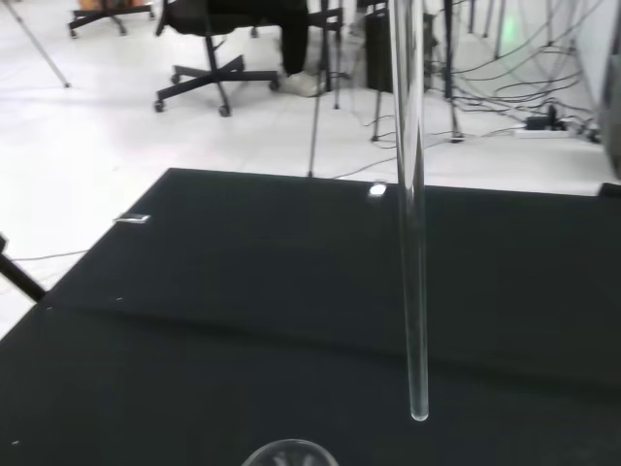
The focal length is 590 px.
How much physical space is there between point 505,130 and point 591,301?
203.1 cm

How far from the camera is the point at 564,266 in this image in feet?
2.226

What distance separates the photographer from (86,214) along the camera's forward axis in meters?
2.183

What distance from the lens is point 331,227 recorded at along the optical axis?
2.553 ft

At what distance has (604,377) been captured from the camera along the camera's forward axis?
0.547 meters

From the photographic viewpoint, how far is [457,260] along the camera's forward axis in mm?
701

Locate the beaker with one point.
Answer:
(287, 452)

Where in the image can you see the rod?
(410,214)

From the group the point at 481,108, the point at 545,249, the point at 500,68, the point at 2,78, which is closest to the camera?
the point at 545,249

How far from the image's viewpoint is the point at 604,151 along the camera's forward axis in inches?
90.09

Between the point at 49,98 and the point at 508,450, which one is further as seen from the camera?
the point at 49,98

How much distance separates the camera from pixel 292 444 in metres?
0.401

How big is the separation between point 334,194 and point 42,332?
413mm

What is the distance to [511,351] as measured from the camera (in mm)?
580

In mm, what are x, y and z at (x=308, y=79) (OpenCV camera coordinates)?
(-26, -770, 2950)

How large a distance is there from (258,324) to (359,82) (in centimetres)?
253.8

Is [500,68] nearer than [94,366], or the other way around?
[94,366]

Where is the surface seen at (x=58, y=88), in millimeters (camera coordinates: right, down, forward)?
(-1391, -794, 3269)

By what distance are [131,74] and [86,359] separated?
304.0 cm
